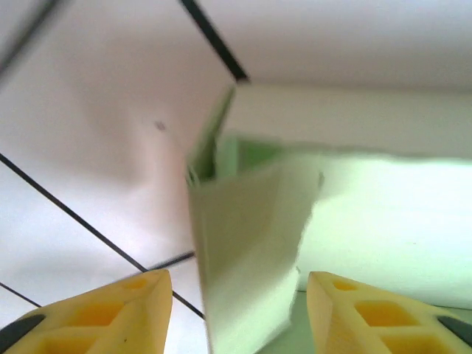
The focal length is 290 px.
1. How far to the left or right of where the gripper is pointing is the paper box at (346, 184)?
In the left-right direction, the paper box at (346, 184) is displaced from the claw by 38 millimeters to the right.
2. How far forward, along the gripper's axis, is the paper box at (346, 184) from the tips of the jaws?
Ignoring sideways offset, the paper box at (346, 184) is ahead of the fingertips along the gripper's axis by 23 millimeters.
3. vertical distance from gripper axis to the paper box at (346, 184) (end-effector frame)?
For the arm to point straight at the paper box at (346, 184), its up/down shift in the gripper's own frame is 25 millimeters up.
